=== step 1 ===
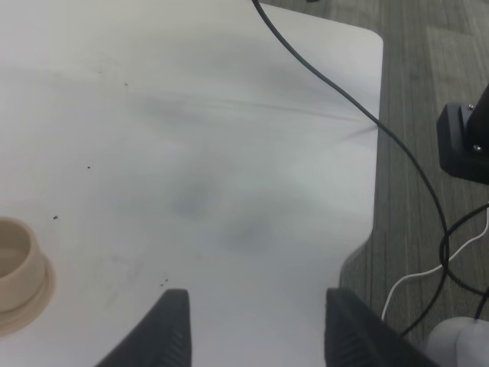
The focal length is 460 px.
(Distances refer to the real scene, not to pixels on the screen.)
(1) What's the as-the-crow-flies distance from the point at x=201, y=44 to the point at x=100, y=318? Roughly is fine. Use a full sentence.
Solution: The distance from the point at x=201, y=44 to the point at x=100, y=318 is 30 cm.
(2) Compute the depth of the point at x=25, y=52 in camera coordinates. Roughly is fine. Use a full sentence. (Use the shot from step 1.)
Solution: The point at x=25, y=52 has a depth from the camera of 46 cm.
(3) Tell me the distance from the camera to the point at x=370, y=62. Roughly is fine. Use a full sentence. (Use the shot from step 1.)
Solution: The point at x=370, y=62 is at a depth of 50 cm.
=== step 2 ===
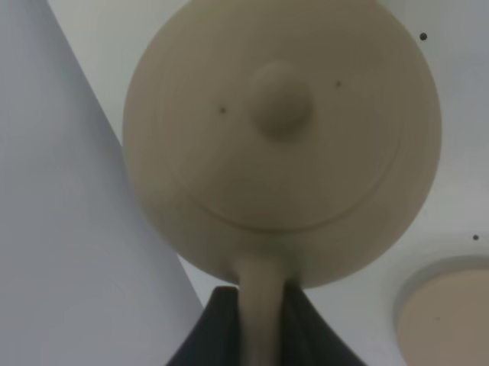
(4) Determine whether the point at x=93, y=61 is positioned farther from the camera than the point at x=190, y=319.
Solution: no
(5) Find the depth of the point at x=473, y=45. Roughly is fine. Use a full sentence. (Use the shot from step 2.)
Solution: Measured from the camera, the point at x=473, y=45 is 19 cm away.
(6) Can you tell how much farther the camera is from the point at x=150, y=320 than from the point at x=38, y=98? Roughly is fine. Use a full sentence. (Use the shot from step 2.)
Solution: The depth offset of the point at x=150, y=320 relative to the point at x=38, y=98 is 5 cm.
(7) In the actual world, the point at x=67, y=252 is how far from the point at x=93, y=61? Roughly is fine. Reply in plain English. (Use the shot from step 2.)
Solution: Straight-line distance, the point at x=67, y=252 to the point at x=93, y=61: 11 cm.
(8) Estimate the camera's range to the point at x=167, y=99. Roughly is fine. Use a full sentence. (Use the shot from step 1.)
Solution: Looking through the camera, the point at x=167, y=99 is about 44 cm away.
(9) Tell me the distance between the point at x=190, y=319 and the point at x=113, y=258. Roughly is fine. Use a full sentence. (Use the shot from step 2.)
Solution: The direct distance between the point at x=190, y=319 and the point at x=113, y=258 works out to 7 cm.
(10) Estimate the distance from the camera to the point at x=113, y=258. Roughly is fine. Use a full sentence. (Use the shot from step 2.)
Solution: Looking through the camera, the point at x=113, y=258 is about 29 cm away.
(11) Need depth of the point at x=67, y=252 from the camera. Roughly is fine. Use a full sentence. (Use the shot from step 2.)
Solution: Along the camera's viewing axis, the point at x=67, y=252 is 28 cm out.
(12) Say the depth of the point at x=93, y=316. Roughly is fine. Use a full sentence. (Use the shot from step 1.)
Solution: In camera coordinates, the point at x=93, y=316 has a depth of 31 cm.
